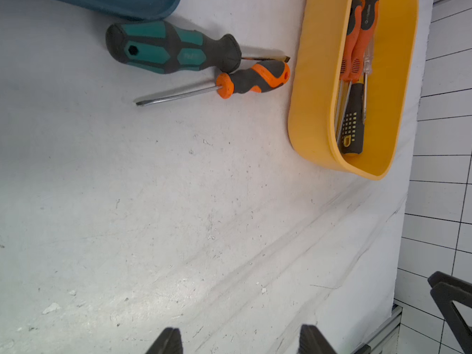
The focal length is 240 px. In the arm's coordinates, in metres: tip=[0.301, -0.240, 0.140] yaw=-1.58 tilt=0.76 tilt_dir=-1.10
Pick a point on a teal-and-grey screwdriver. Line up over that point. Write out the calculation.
Teal-and-grey screwdriver: pixel (155, 46)
Spot straight below the gripper: (134, 250)
Offset right in the image ≈ 0.012 m
Offset up in the image ≈ 0.133 m
Image right, in the arm's axes = (cos(yaw), sin(yaw)) = (cos(-1.58), sin(-1.58)) = (-0.009, -1.000)
Image up, in the arm's axes = (-sin(yaw), cos(yaw)) = (1.000, -0.009)
Move = offset right × image right + offset up × image up = 0.012 × (-0.009, -1.000) + 0.133 × (1.000, -0.009) = (0.133, -0.013) m
Goal = tip + move = (0.301, -0.240) + (0.133, -0.013) = (0.434, -0.253) m
Distance to move = √(0.133² + (-0.013)²) = 0.134 m
Lined up before moving (within 0.02 m)? 0.134 ≥ 0.02, so no
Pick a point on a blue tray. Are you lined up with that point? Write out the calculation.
Blue tray: pixel (134, 4)
Spot straight below the gripper: (134, 250)
Offset right in the image ≈ 0.008 m
Offset up in the image ≈ 0.166 m
Image right, in the arm's axes = (cos(yaw), sin(yaw)) = (cos(-1.58), sin(-1.58)) = (-0.009, -1.000)
Image up, in the arm's axes = (-sin(yaw), cos(yaw)) = (1.000, -0.009)
Move = offset right × image right + offset up × image up = 0.008 × (-0.009, -1.000) + 0.166 × (1.000, -0.009) = (0.166, -0.009) m
Goal = tip + move = (0.301, -0.240) + (0.166, -0.009) = (0.467, -0.249) m
Distance to move = √(0.166² + (-0.009)²) = 0.166 m
Lined up (within 0.02 m)? 0.166 ≥ 0.02, so no
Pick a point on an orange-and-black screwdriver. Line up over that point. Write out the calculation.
Orange-and-black screwdriver: pixel (268, 74)
Spot straight below the gripper: (134, 250)
Offset right in the image ≈ 0.119 m
Offset up in the image ≈ 0.139 m
Image right, in the arm's axes = (cos(yaw), sin(yaw)) = (cos(-1.58), sin(-1.58)) = (-0.009, -1.000)
Image up, in the arm's axes = (-sin(yaw), cos(yaw)) = (1.000, -0.009)
Move = offset right × image right + offset up × image up = 0.119 × (-0.009, -1.000) + 0.139 × (1.000, -0.009) = (0.138, -0.120) m
Goal = tip + move = (0.301, -0.240) + (0.138, -0.120) = (0.439, -0.360) m
Distance to move = √(0.138² + (-0.120)²) = 0.183 m
Lined up before moving (within 0.02 m)? 0.183 ≥ 0.02, so no
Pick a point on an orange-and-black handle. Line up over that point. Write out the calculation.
Orange-and-black handle: pixel (364, 35)
Spot straight below the gripper: (134, 250)
Offset right in the image ≈ 0.284 m
Offset up in the image ≈ 0.215 m
Image right, in the arm's axes = (cos(yaw), sin(yaw)) = (cos(-1.58), sin(-1.58)) = (-0.009, -1.000)
Image up, in the arm's axes = (-sin(yaw), cos(yaw)) = (1.000, -0.009)
Move = offset right × image right + offset up × image up = 0.284 × (-0.009, -1.000) + 0.215 × (1.000, -0.009) = (0.212, -0.286) m
Goal = tip + move = (0.301, -0.240) + (0.212, -0.286) = (0.513, -0.526) m
Distance to move = √(0.212² + (-0.286)²) = 0.356 m
Lined up before moving (within 0.02 m)? 0.356 ≥ 0.02, so no
